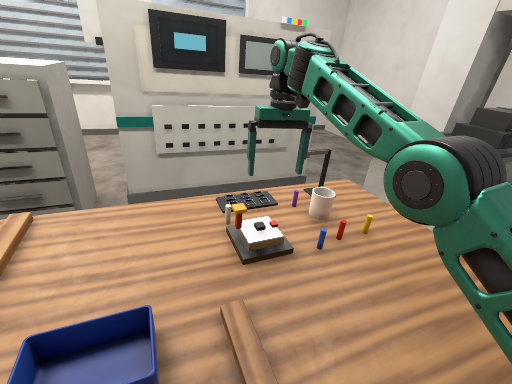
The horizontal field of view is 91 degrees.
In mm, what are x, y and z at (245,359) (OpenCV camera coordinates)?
(-18, 292, 441)

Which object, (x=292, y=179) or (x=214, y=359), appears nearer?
(x=214, y=359)

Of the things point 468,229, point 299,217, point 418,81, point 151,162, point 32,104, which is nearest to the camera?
point 468,229

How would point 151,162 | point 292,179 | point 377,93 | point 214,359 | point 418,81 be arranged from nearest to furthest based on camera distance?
point 377,93 < point 214,359 < point 151,162 < point 292,179 < point 418,81

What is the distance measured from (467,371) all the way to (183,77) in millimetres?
2194

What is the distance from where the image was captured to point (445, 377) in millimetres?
471

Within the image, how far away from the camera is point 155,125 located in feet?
6.806

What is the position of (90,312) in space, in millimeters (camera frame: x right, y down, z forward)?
(-344, 251, 527)

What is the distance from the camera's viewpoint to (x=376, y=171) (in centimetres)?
239.7

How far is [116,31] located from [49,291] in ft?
5.975

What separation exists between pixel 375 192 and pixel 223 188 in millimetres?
1491

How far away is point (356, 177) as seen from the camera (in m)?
3.512

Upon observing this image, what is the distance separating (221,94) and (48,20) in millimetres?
3089

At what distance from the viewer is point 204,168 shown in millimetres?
2438

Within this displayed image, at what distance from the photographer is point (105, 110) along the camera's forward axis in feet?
13.517

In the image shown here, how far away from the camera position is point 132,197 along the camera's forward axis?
2.277m

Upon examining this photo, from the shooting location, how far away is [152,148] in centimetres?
216.8

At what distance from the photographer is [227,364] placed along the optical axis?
0.460 metres

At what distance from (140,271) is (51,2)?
175.63 inches

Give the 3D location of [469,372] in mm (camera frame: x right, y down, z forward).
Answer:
(406, 344, 482)

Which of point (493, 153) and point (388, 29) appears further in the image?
point (388, 29)

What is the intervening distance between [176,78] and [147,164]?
76.1 centimetres

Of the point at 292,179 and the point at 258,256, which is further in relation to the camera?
the point at 292,179
